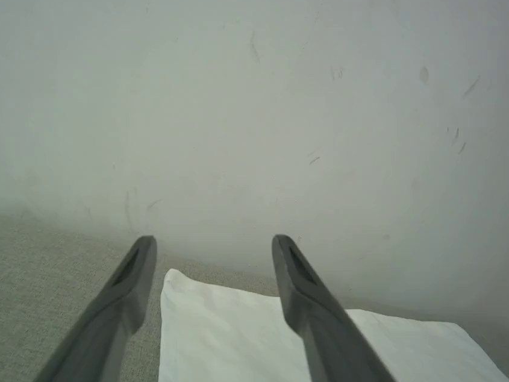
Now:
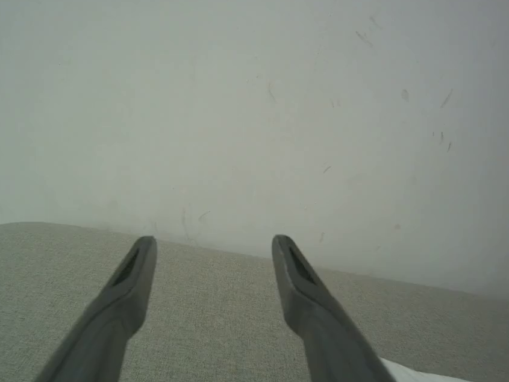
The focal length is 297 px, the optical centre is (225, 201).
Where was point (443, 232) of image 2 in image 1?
[436, 245]
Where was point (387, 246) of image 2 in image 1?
[371, 256]
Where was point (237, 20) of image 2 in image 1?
out of view
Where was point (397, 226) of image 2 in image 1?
[386, 235]
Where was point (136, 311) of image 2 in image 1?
on the gripper
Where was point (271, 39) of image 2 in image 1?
out of view
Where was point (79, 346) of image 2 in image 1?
on the gripper
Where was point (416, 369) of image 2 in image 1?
out of view
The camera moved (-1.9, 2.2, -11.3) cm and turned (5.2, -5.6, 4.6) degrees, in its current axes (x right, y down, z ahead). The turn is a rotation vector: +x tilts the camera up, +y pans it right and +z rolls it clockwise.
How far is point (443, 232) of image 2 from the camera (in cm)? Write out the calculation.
In image 1: (436, 245)
Lens distortion: small
With the camera's turn undone = (436, 245) rotated by (-5.2, 5.6, -4.6) degrees = (491, 258)
Shift in x = 491 - 443 = 48 px
Pixels from centre = 491 - 225 = 266 px
Depth = (focal length * move right - pixels from centre * move ahead) / shift = (297 * (-1.9) - 266 * (-11.3)) / 48 = (-564.3 - (-3005.8)) / 48 = 2441.5 / 48 = 50.9 cm
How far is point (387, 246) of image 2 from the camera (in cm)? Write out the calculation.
In image 1: (371, 256)
Lens distortion: small
With the camera's turn undone = (371, 256) rotated by (-5.2, 5.6, -4.6) degrees = (418, 274)
Shift in x = 418 - 387 = 31 px
Pixels from centre = 418 - 225 = 193 px
Depth = (focal length * move right - pixels from centre * move ahead) / shift = (297 * (-1.9) - 193 * (-11.3)) / 31 = (-564.3 - (-2180.9)) / 31 = 1616.6 / 31 = 52.1 cm
